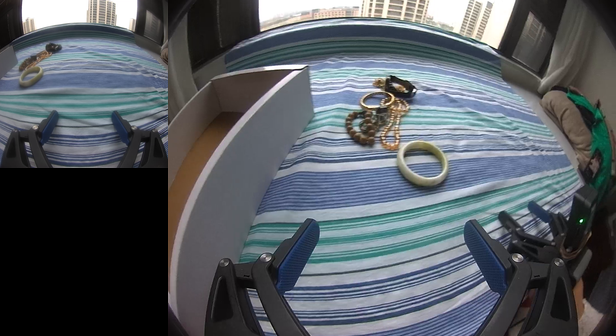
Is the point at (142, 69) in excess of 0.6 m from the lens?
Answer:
no
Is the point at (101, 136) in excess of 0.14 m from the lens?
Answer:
no
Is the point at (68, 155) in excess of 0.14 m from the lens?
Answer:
no
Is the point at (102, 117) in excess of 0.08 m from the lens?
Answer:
yes
